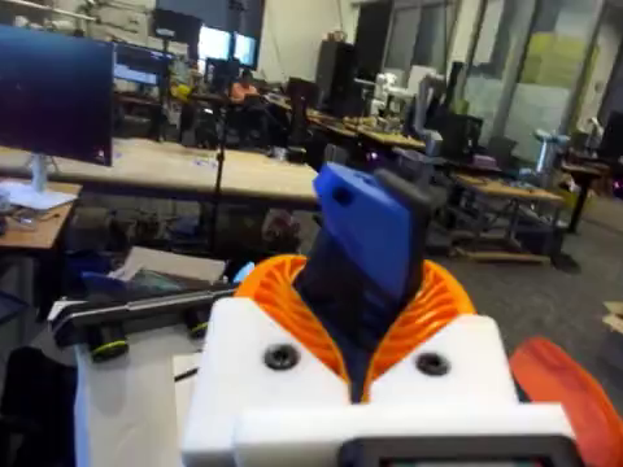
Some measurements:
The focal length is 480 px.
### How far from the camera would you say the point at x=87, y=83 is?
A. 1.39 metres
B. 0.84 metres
A

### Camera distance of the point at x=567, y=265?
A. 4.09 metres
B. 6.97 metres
A

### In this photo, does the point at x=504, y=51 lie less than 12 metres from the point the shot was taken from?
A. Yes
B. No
A

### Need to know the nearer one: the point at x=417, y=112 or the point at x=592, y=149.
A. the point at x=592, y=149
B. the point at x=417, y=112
B

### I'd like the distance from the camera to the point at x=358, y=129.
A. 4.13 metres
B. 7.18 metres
A

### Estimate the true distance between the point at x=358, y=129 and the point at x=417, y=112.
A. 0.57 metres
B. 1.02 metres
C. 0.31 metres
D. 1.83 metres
A

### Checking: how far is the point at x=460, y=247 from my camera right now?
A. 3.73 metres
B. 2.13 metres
A

